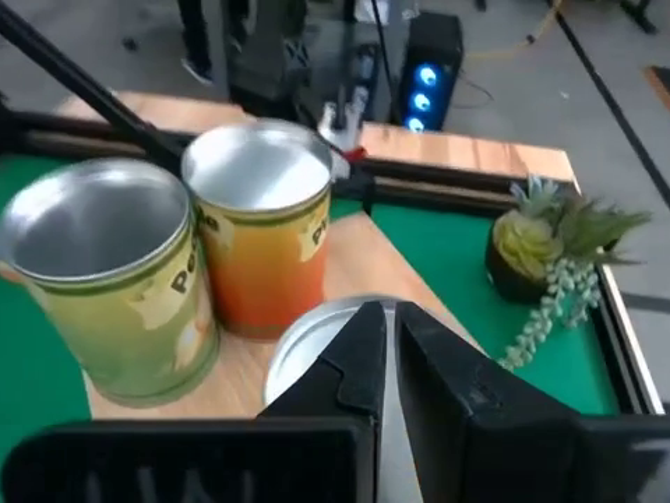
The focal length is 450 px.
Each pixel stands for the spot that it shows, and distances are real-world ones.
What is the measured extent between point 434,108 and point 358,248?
1921 millimetres

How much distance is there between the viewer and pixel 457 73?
6.341 ft

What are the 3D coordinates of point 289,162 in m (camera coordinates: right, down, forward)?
(-0.021, -0.041, 0.211)

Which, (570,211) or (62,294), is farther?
(570,211)

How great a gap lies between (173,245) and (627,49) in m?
4.210

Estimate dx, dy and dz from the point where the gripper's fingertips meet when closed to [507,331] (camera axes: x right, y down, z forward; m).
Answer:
(0.156, 0.061, 0.336)

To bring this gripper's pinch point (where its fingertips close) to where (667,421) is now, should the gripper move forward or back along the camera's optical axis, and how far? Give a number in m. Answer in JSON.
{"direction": "back", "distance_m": 0.072}

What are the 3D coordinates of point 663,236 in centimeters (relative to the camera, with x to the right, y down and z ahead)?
(138.7, -6.2, 183.7)

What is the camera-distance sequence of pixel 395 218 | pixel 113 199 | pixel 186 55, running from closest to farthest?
pixel 113 199 < pixel 395 218 < pixel 186 55

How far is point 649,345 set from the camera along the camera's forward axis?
1442 mm

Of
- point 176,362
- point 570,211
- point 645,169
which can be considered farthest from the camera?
point 645,169

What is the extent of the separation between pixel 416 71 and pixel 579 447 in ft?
6.909

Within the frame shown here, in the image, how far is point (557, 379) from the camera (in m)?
0.410

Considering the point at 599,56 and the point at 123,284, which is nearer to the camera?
the point at 123,284

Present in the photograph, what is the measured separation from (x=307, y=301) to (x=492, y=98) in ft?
8.947

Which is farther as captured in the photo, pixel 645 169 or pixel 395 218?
pixel 645 169

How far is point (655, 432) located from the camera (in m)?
0.035

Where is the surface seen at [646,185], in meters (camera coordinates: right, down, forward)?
(1.498, -0.319, 2.097)

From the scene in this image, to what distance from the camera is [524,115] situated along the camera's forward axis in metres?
2.506

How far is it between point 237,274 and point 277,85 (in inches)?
12.15

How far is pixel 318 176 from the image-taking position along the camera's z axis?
0.205 meters

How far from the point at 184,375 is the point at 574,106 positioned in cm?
297.1

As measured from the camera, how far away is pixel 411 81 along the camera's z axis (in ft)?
6.548

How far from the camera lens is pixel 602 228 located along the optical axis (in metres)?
0.403

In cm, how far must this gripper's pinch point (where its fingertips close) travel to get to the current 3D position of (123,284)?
10.7

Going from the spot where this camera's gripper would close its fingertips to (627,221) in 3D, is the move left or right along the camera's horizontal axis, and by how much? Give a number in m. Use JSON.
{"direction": "right", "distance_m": 0.249}

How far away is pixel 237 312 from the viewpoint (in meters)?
0.240
